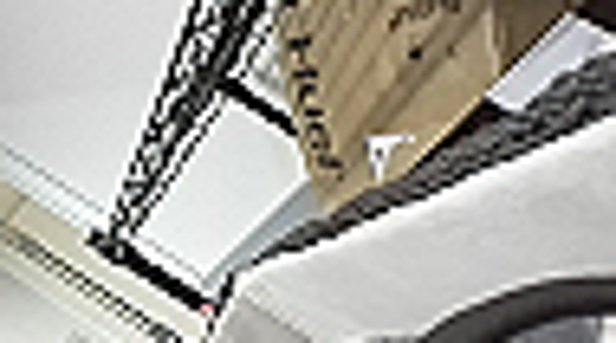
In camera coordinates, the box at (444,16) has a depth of 39.3 centimetres.
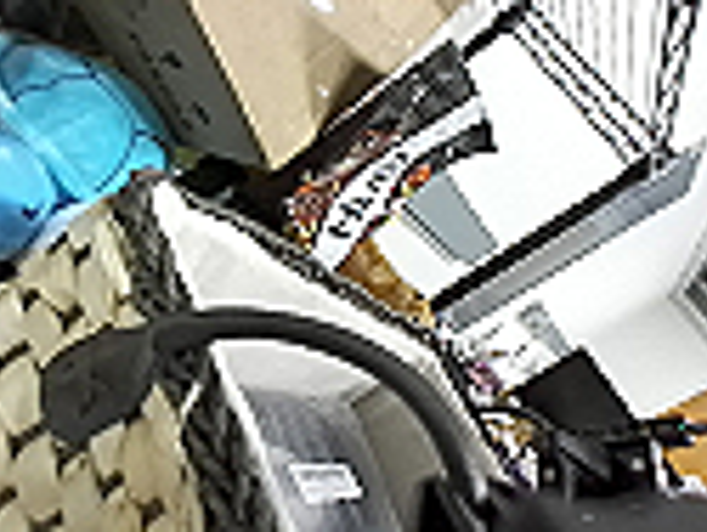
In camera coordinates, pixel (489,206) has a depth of 136.0 centimetres.
